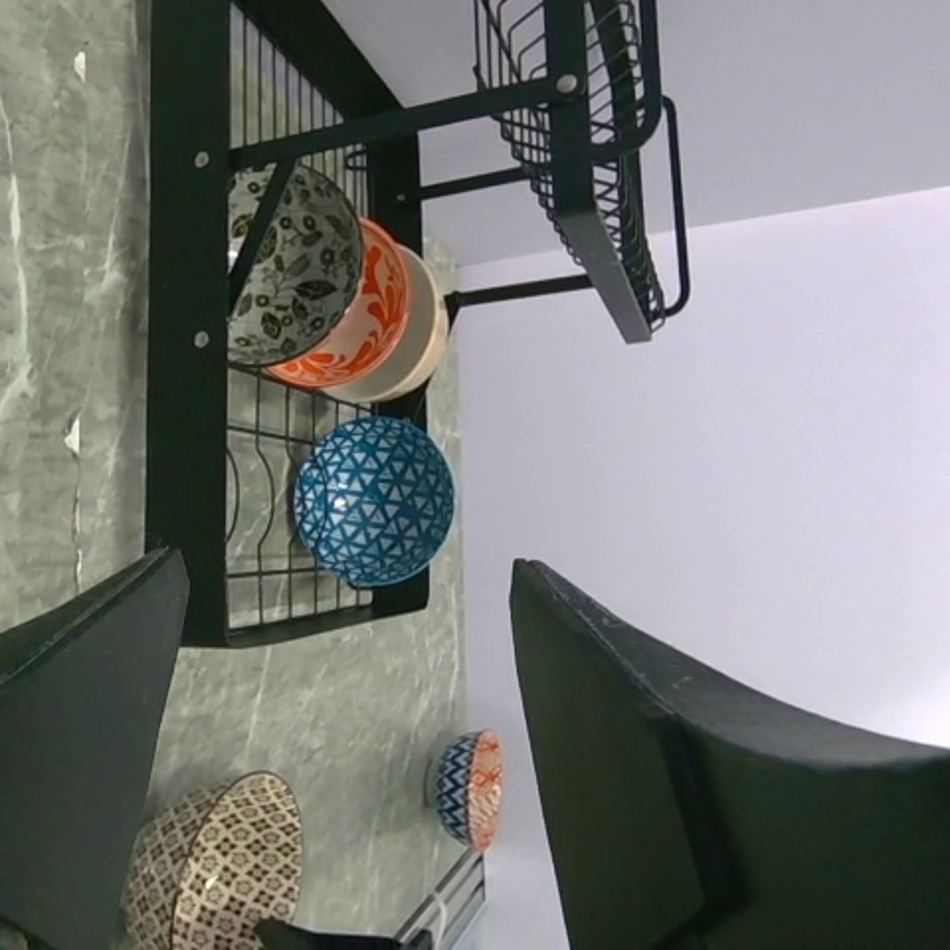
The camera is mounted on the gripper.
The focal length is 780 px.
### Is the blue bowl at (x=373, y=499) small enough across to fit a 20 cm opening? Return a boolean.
true

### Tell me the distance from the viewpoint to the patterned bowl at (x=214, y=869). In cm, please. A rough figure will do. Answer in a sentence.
The camera sees the patterned bowl at (x=214, y=869) at a depth of 42 cm.

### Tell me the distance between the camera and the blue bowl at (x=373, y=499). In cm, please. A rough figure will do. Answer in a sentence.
The blue bowl at (x=373, y=499) sits 56 cm from the camera.

